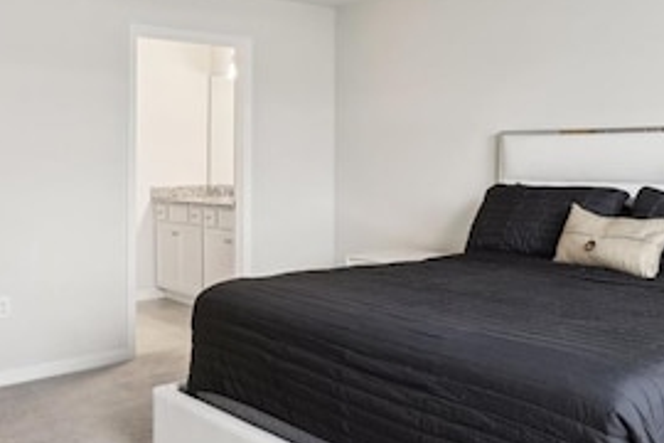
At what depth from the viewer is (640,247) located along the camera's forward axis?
10.3 feet

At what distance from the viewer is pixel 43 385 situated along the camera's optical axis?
4.56 metres

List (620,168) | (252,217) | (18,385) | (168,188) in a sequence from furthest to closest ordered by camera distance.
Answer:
(168,188) → (252,217) → (18,385) → (620,168)

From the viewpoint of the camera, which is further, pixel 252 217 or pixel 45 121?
pixel 252 217

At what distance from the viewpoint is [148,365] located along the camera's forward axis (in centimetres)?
486

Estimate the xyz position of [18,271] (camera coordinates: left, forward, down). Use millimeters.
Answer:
(1735, 4648, 271)

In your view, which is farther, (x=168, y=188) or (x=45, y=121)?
(x=168, y=188)

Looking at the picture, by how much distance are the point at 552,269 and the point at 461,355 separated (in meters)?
1.54

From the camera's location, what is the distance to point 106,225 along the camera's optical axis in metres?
4.92

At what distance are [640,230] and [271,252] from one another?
9.88 ft

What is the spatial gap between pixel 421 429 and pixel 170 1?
377 centimetres

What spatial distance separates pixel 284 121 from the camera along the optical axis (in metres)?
5.64

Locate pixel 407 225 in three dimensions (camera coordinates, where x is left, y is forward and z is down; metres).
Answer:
(-0.54, 5.34, 0.02)

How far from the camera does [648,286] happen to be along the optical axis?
2.88 meters

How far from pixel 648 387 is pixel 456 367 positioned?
47 centimetres

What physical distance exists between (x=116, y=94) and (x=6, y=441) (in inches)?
82.9

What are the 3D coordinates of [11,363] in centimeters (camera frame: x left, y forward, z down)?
(176, 464, 78)

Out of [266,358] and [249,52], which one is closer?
[266,358]

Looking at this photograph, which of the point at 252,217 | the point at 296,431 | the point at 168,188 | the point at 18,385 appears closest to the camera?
the point at 296,431

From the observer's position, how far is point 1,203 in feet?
15.0

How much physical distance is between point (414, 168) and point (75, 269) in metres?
2.21

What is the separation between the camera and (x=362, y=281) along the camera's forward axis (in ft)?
10.1

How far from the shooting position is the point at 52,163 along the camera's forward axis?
4709 mm
